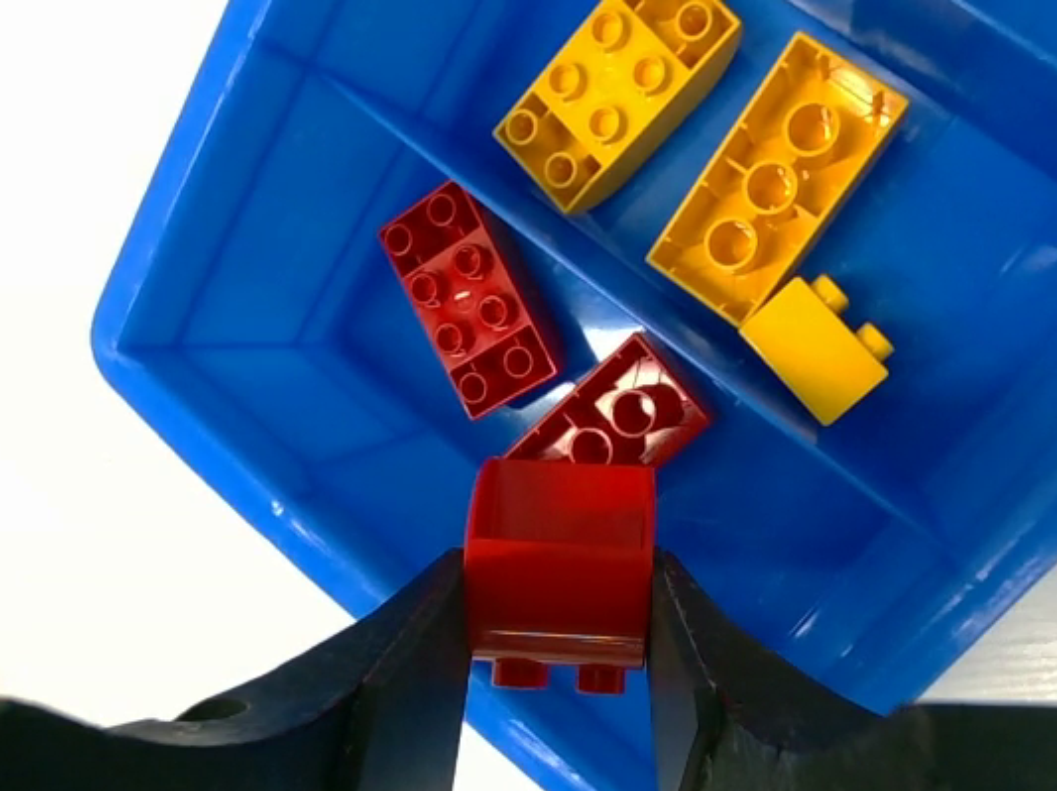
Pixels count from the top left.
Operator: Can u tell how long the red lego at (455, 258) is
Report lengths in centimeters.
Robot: 6.2 cm.
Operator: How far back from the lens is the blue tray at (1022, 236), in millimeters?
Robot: 194 mm.
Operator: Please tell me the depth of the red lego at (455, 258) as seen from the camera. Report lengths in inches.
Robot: 8.7 in.
